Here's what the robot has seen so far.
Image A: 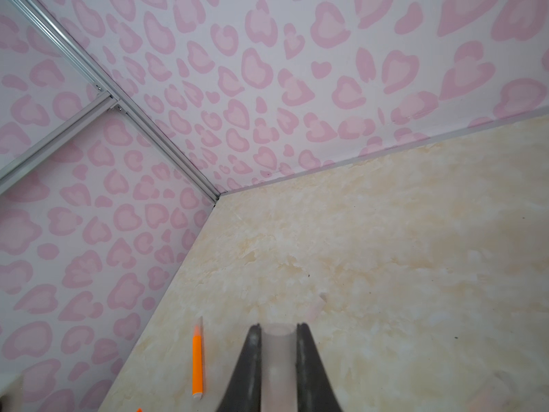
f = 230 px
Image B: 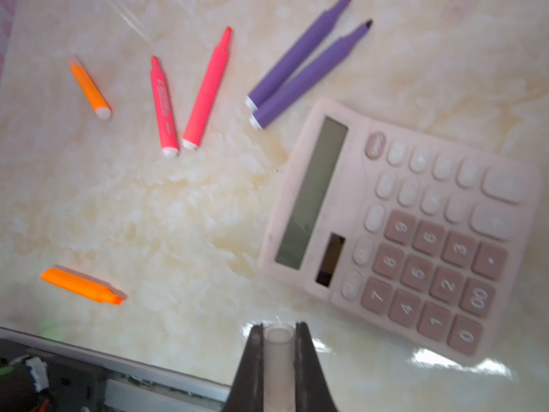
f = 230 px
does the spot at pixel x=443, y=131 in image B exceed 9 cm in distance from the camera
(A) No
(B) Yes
(B) Yes
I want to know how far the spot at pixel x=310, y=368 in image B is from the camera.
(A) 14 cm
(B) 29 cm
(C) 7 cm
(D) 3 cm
(C) 7 cm
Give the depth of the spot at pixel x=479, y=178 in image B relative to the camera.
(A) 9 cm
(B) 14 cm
(B) 14 cm
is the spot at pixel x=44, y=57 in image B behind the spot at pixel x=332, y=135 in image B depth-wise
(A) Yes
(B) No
(A) Yes
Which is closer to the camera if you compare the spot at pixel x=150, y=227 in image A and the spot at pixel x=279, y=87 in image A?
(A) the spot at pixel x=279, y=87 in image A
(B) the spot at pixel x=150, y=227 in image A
(A) the spot at pixel x=279, y=87 in image A
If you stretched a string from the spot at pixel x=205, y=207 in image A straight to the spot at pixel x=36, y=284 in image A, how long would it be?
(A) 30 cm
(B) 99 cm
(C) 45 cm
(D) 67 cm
(C) 45 cm
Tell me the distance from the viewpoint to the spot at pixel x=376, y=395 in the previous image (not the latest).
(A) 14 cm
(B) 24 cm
(B) 24 cm
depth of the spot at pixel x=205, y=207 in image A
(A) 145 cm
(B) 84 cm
(B) 84 cm
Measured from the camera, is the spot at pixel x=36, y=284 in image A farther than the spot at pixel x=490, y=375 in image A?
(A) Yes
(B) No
(A) Yes
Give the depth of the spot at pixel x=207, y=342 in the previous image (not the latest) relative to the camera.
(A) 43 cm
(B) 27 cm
(A) 43 cm
